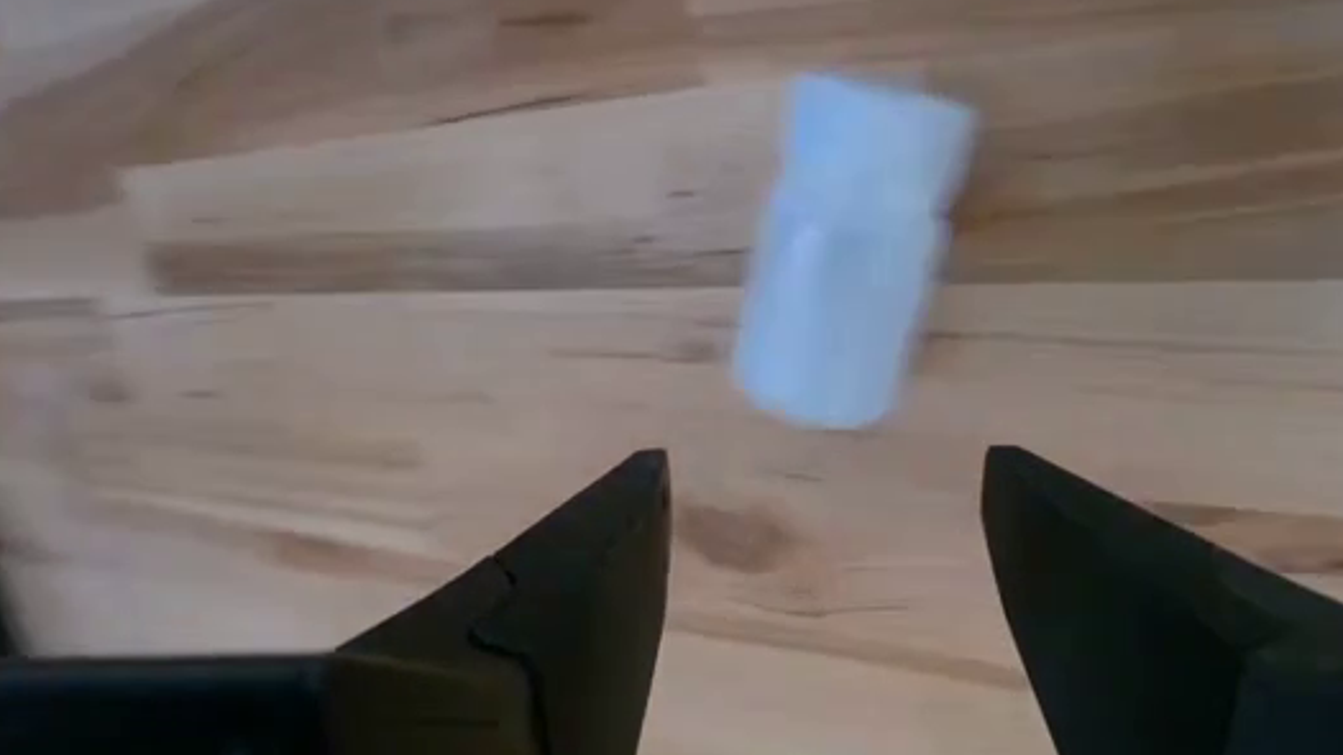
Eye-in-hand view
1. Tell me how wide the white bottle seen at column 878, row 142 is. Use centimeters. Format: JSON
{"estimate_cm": 3.4}
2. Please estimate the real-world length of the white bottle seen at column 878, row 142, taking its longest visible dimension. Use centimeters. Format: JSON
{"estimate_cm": 6.3}
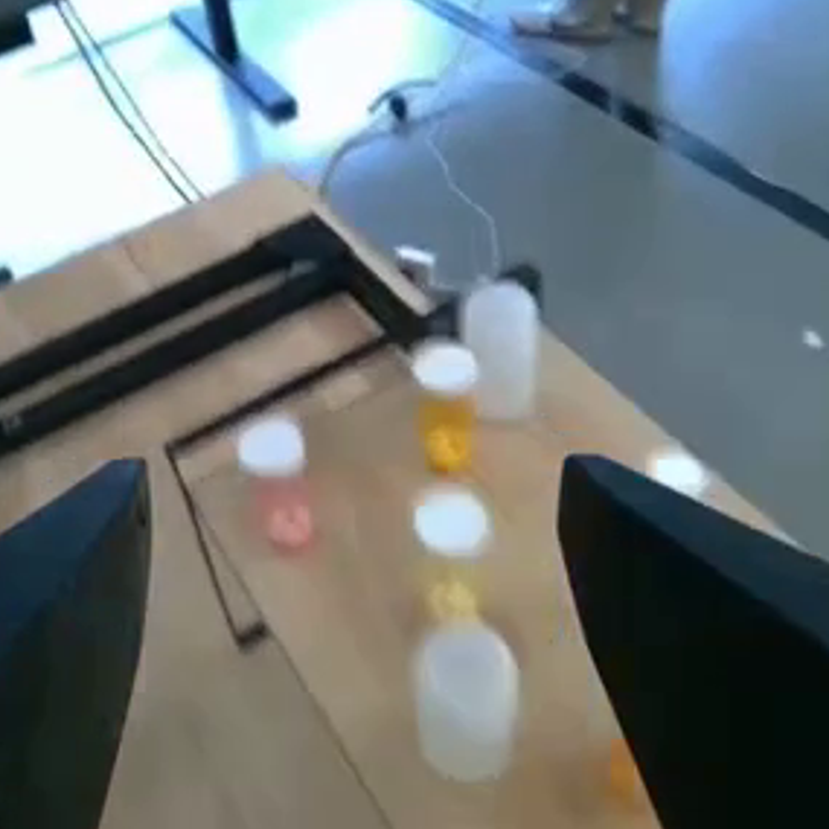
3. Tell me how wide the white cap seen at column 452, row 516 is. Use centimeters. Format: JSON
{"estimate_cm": 2.6}
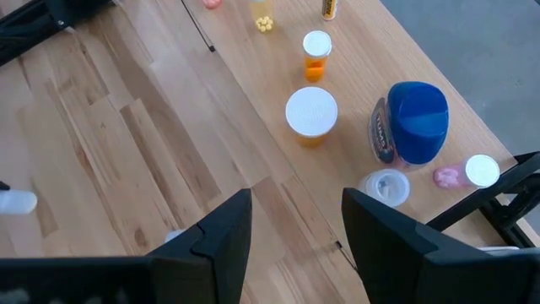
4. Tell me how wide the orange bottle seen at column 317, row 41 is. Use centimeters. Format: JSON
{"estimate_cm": 2.1}
